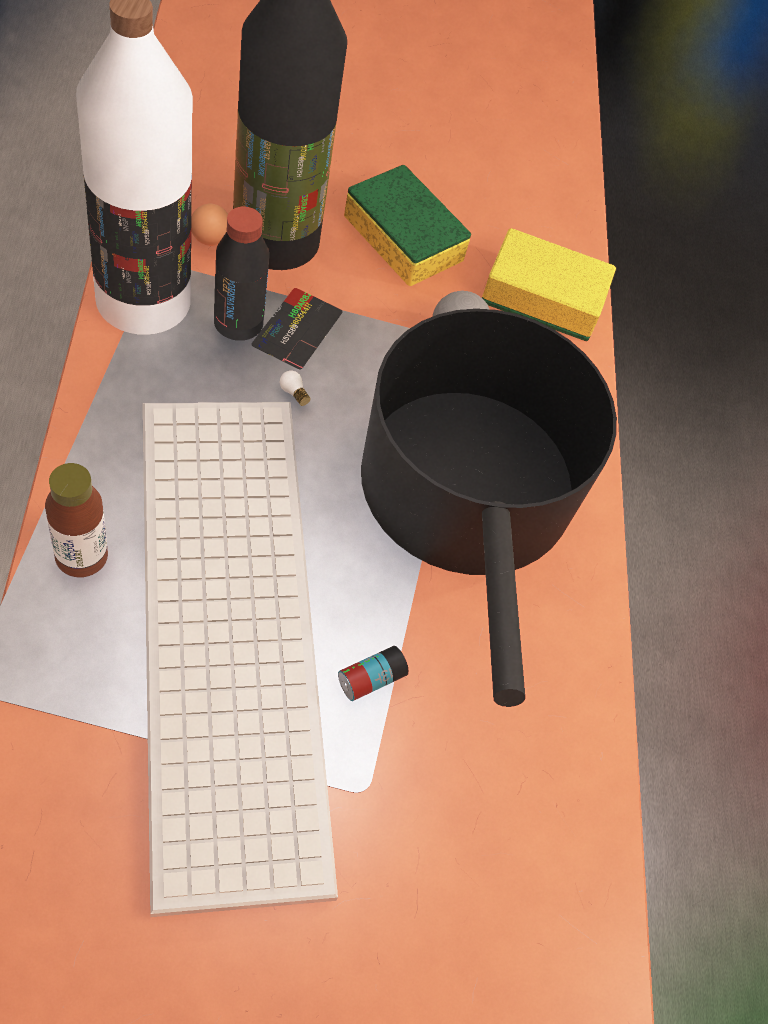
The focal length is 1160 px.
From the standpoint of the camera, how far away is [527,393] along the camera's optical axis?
3.473ft

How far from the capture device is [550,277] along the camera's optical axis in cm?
112.9

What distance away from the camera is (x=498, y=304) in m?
1.147

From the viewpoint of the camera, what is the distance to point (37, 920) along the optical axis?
2.605ft

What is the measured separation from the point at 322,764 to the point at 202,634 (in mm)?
138

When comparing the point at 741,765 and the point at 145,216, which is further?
the point at 741,765

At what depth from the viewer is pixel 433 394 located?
1.076m

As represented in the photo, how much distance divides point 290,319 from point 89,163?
253 millimetres

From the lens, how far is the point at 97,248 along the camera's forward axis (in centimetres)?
99.5

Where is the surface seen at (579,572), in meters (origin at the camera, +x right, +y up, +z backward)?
(0.170, -0.052, -1.005)

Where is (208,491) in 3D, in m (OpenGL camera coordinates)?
(-0.147, 0.017, -0.971)

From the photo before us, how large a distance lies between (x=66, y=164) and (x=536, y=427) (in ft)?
4.652

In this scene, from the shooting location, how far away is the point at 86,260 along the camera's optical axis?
2.036 metres

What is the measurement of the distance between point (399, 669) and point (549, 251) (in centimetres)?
47.6

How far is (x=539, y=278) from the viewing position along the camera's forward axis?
3.694 ft

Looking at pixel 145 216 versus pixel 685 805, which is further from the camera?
pixel 685 805

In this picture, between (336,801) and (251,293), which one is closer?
(336,801)
